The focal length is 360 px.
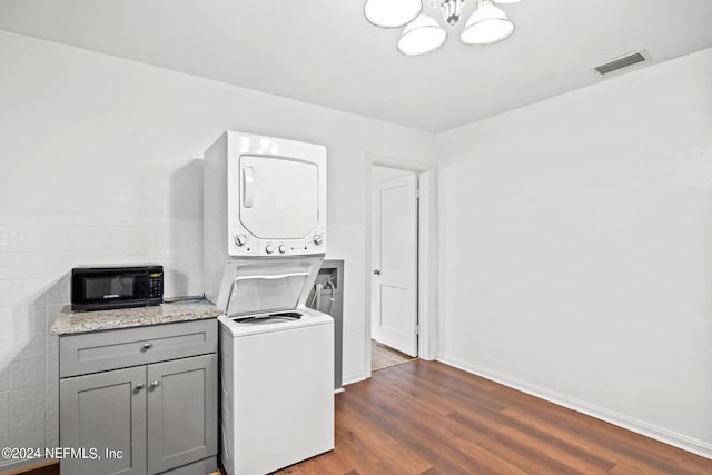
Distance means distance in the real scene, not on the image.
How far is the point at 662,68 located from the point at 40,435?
15.0 ft

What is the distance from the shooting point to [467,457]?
225 centimetres

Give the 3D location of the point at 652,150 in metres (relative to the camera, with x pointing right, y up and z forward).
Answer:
(2.04, 0.60, 2.50)

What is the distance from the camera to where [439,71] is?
8.43 ft

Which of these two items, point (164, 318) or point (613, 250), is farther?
point (613, 250)

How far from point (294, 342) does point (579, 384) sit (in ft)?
7.53

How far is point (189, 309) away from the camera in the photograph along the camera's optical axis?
216 cm

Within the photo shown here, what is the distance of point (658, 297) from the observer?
2.47m

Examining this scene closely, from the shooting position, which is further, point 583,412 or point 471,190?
point 471,190

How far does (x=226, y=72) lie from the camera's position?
2.60 meters

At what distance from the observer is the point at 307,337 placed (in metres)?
2.23

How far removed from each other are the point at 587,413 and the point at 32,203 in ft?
13.3

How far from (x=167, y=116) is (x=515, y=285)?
3.16 m

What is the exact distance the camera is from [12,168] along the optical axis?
6.88ft

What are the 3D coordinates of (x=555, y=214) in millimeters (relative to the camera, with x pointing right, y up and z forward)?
(1669, 195, 3031)

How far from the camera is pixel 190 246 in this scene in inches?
102

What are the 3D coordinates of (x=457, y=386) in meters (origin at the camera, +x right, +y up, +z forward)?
(0.93, -1.37, 3.33)

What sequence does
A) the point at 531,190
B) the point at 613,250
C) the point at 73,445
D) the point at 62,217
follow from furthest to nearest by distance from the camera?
the point at 531,190
the point at 613,250
the point at 62,217
the point at 73,445

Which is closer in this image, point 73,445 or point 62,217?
point 73,445

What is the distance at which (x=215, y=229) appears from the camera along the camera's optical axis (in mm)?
2234

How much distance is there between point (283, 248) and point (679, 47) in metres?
2.75

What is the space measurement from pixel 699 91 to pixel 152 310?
3.65 meters

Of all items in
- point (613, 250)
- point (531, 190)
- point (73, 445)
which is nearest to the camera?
point (73, 445)
